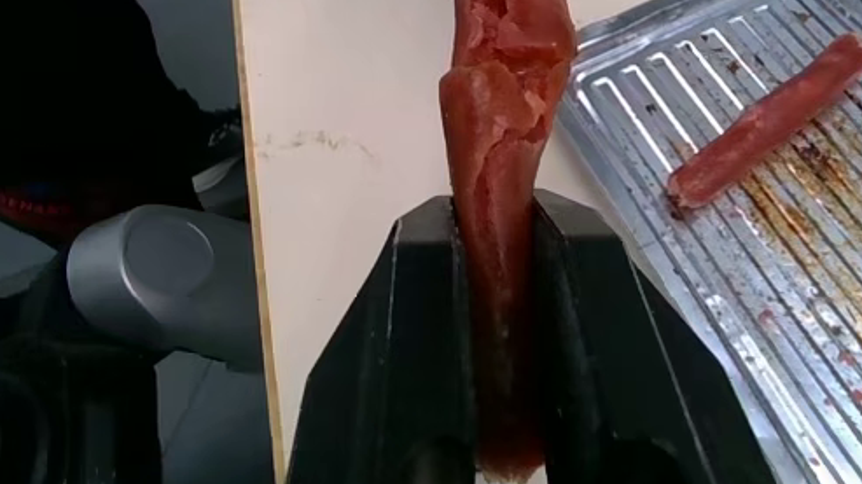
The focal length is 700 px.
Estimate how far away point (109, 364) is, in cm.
35.7
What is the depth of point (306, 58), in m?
0.319
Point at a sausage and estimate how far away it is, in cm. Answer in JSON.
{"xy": [766, 123], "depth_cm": 23.8}
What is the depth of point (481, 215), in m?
0.081
